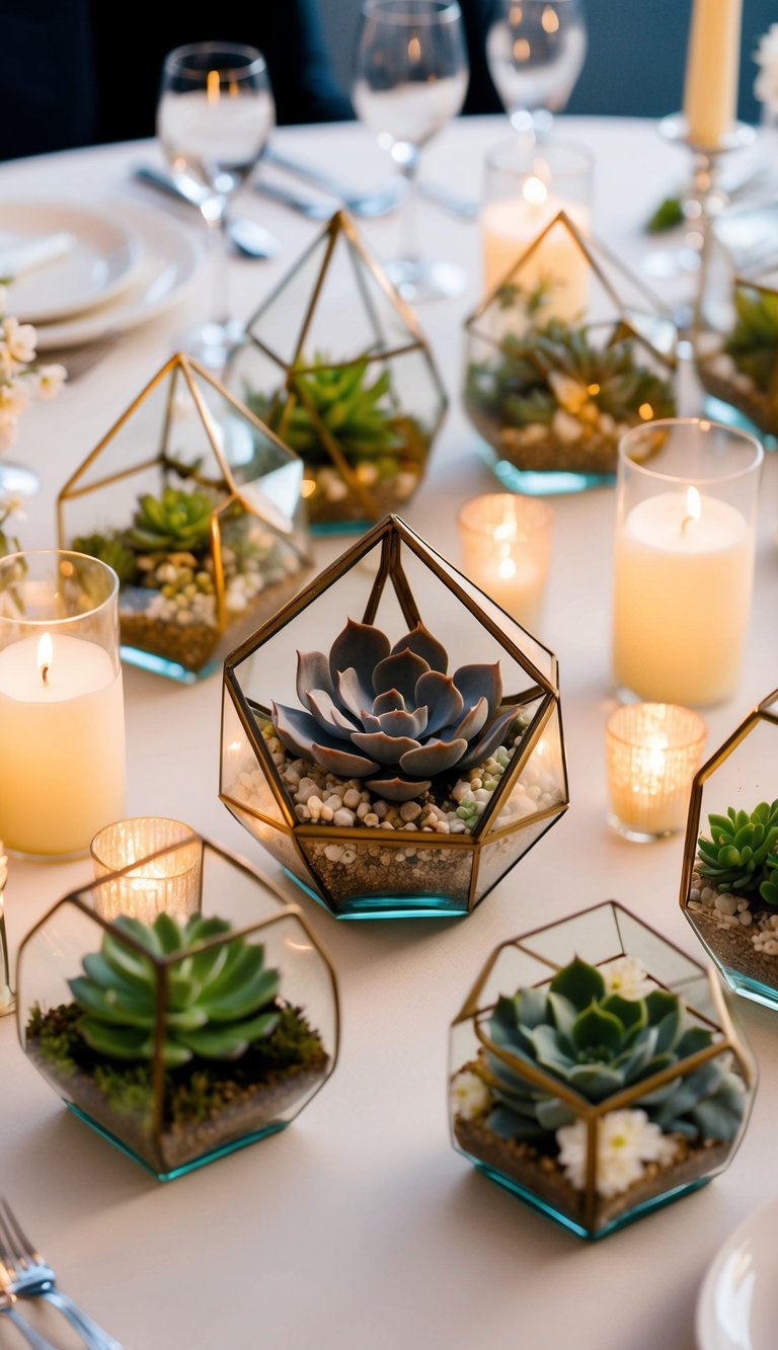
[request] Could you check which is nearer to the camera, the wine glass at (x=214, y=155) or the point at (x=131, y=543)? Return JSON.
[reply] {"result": "point at (x=131, y=543)"}
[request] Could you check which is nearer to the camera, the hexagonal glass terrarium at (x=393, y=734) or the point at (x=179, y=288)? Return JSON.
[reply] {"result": "hexagonal glass terrarium at (x=393, y=734)"}
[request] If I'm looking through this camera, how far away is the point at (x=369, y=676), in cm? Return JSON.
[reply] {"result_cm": 113.9}
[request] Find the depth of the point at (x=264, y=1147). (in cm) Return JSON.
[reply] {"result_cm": 103.8}
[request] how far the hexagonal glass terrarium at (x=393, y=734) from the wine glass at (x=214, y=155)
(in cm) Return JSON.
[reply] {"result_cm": 53.7}
